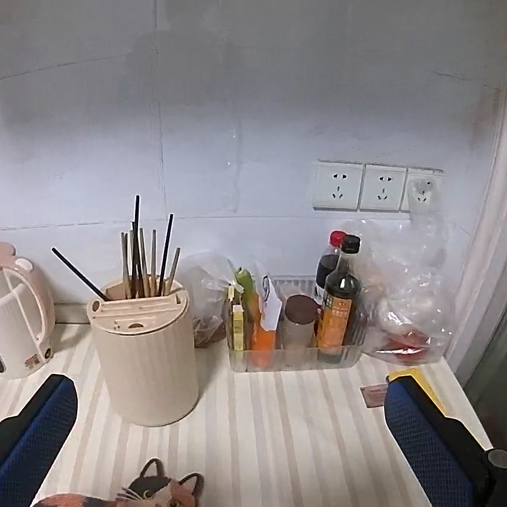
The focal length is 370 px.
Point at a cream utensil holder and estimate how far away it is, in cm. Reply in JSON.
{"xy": [143, 339], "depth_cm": 46.4}
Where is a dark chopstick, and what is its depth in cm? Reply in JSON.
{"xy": [170, 214], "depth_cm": 66.2}
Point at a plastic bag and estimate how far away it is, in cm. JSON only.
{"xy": [207, 273], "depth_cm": 66.9}
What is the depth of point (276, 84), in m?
0.540
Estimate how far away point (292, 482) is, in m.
0.478
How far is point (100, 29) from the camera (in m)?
0.472
